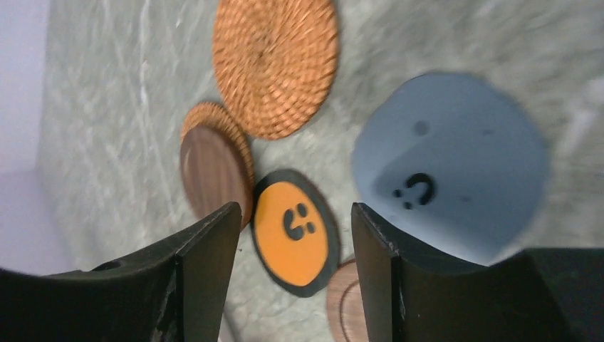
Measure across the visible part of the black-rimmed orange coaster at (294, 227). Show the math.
True span ~ 8.4 cm
Edges: (266, 176), (322, 288)
Span in pixels = sqrt((322 - 266)**2 + (288 - 176)**2) = 125 px
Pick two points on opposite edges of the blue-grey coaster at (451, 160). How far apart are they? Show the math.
True span ~ 7.9 cm
Edges: (375, 112), (533, 214)
Span in pixels = sqrt((533 - 375)**2 + (214 - 112)**2) = 188 px
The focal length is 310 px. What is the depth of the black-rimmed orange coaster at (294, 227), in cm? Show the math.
Distance from the camera = focal length * true span / span in pixels = 310 * 8.4 / 125 = 20.8 cm
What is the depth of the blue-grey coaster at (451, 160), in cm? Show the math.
Distance from the camera = focal length * true span / span in pixels = 310 * 7.9 / 188 = 13.0 cm
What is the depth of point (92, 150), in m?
0.477
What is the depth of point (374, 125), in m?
0.155
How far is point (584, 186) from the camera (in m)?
0.108
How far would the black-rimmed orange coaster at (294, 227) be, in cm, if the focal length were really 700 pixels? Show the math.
Distance from the camera = focal length * true span / span in pixels = 700 * 8.4 / 125 = 47.0 cm
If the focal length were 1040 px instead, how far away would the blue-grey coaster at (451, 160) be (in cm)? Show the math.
Distance from the camera = focal length * true span / span in pixels = 1040 * 7.9 / 188 = 43.7 cm
